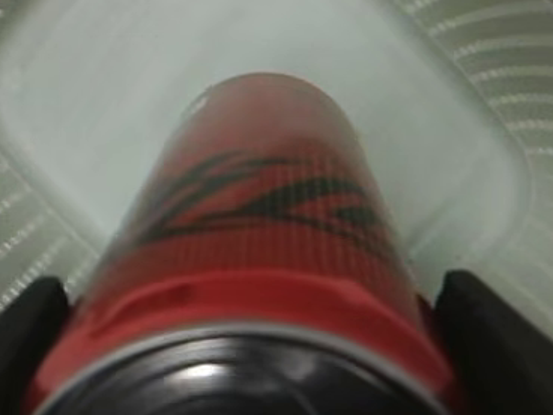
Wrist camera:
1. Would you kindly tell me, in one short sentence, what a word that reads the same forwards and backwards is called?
It is called a palindrome.
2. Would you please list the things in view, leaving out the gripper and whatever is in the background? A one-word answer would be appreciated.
Can
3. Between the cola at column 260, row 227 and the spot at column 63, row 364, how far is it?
30mm
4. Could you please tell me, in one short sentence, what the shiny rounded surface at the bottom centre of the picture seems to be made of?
It seems to be made of metal.
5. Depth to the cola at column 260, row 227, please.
98mm
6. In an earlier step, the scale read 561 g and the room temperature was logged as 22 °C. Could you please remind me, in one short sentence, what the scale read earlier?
The scale read 561 g.
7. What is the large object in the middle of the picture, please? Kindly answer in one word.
Can
